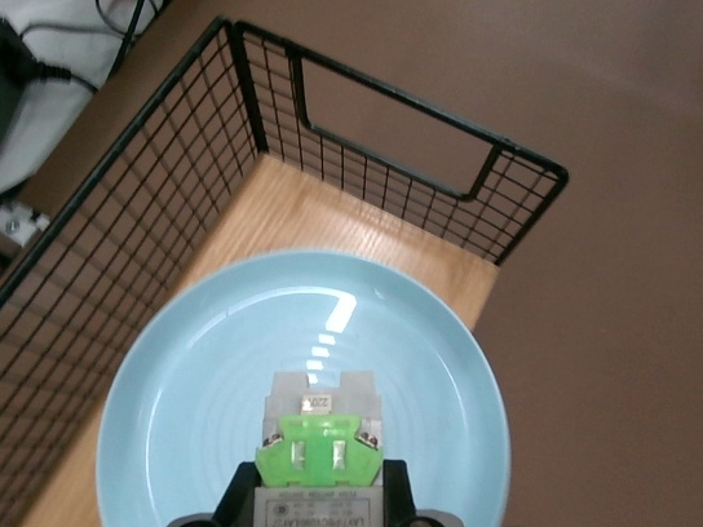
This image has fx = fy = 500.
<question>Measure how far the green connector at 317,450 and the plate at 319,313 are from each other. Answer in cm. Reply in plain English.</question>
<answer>Between the green connector at 317,450 and the plate at 319,313, the distance is 12.1 cm.</answer>
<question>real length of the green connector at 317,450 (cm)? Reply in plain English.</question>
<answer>The maximum extent of the green connector at 317,450 is roughly 3.5 cm.</answer>
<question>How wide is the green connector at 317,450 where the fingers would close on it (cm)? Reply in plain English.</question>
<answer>For the green connector at 317,450, the width is 2.0 cm.</answer>
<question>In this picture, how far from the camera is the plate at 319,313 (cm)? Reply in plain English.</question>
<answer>Seen from the camera, the plate at 319,313 lies at a depth of 25.9 cm.</answer>
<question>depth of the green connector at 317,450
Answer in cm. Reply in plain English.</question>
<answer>The green connector at 317,450 is at a depth of 14.4 cm.</answer>
